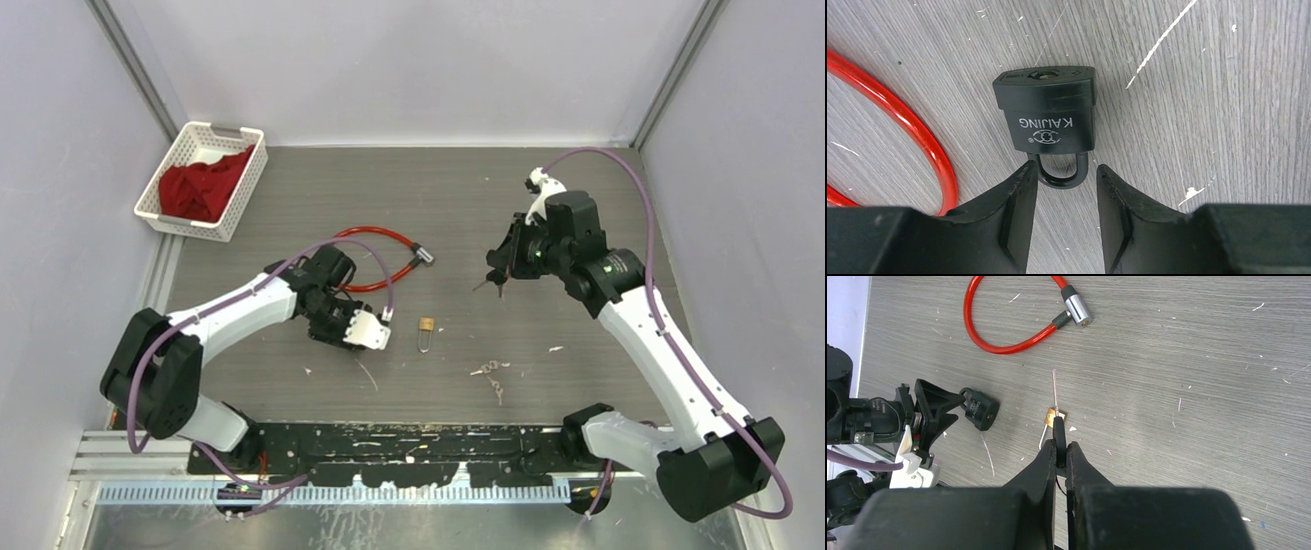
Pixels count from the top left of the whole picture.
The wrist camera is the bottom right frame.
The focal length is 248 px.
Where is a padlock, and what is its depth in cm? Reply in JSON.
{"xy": [980, 408], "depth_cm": 41.8}
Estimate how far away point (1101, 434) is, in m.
0.360
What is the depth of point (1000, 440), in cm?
43.6
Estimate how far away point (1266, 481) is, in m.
0.281
